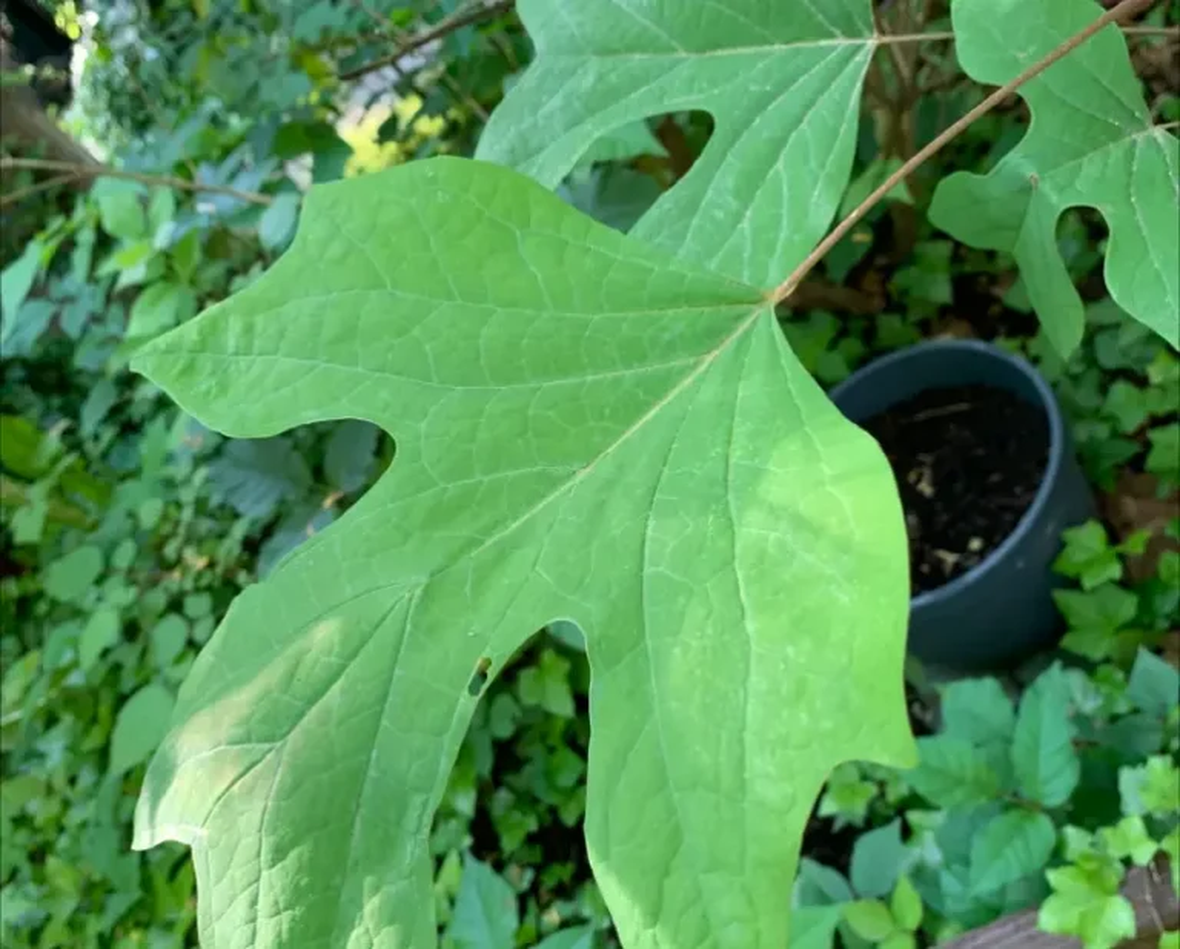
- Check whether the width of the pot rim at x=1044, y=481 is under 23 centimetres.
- Yes.
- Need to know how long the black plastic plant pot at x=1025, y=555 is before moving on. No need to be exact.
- Looks like 21 centimetres.
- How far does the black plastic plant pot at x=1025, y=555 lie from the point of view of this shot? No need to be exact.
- About 102 centimetres from the camera.
